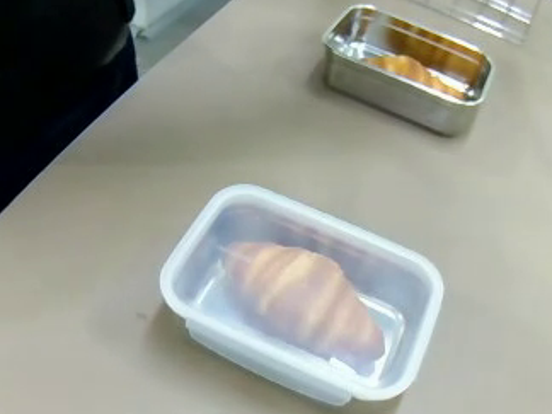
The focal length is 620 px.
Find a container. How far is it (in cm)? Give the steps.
Position in the image: (396, 281)
Edges: (177, 243), (425, 352)
Size in pixels = sqrt((425 - 177)^2 + (352 - 243)^2) = 271 px
Physical size ≈ 19.9 cm
Distance = focal length * physical size / size in pixels = 620 * 19.9 / 271 = 45.5 cm
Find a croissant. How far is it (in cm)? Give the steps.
Position in the image: (293, 290)
Edges: (226, 266), (378, 329)
Size in pixels = sqrt((378 - 226)^2 + (329 - 266)^2) = 165 px
Physical size ≈ 13.2 cm
Distance = focal length * physical size / size in pixels = 620 * 13.2 / 165 = 49.6 cm
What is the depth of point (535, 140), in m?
0.647
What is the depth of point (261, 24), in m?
0.723
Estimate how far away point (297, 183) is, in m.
0.572
